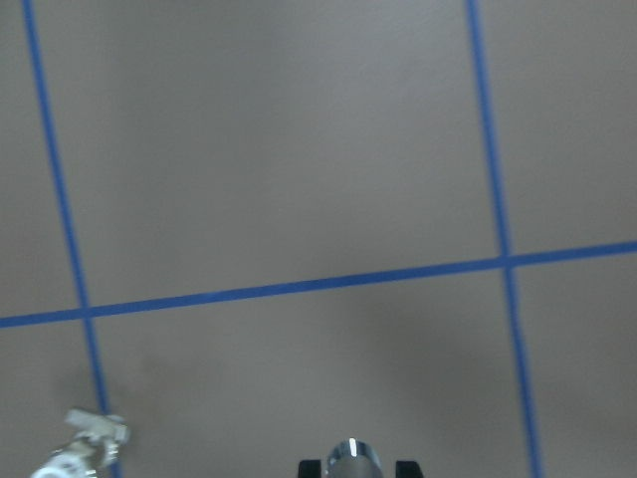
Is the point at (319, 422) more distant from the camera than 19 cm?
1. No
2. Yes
2
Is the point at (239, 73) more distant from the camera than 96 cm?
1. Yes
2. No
2
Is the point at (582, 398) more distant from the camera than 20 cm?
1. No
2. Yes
2
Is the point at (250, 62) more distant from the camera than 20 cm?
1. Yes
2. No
1
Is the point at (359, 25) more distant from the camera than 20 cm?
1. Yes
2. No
1
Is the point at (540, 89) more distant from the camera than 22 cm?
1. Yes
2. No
1
